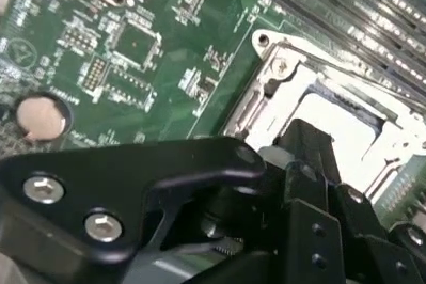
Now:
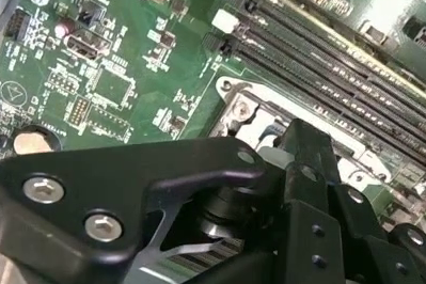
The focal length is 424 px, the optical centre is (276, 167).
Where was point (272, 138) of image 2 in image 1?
[314, 98]
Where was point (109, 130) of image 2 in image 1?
[128, 96]
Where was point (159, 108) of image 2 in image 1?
[187, 68]
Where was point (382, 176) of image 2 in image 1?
out of view
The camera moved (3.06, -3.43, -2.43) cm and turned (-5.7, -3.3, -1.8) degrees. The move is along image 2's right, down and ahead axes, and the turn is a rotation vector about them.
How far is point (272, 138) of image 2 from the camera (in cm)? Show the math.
In image 1: (314, 98)
Lens distortion: small
Without the rotation = (314, 98) rotated by (5.7, 3.3, 1.8) degrees = (343, 55)
Shift in y = 55 - 138 = -83 px
Pixels from centre = 55 - 167 = -112 px
Depth = (focal length · move down - pixels from centre · move ahead) / shift = (424 · (-3.43) - (-112) · (-2.43)) / (-83) = (-1454.32 - 272.16) / (-83) = -1726.48 / (-83) = 20.8 cm
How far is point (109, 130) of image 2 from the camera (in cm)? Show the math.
In image 1: (128, 96)
Lens distortion: small
Without the rotation = (128, 96) rotated by (5.7, 3.3, 1.8) degrees = (155, 49)
Shift in y = 49 - 130 = -81 px
Pixels from centre = 49 - 167 = -118 px
Depth = (focal length · move down - pixels from centre · move ahead) / shift = (424 · (-3.43) - (-118) · (-2.43)) / (-81) = (-1454.32 - 286.74) / (-81) = -1741.06 / (-81) = 21.5 cm
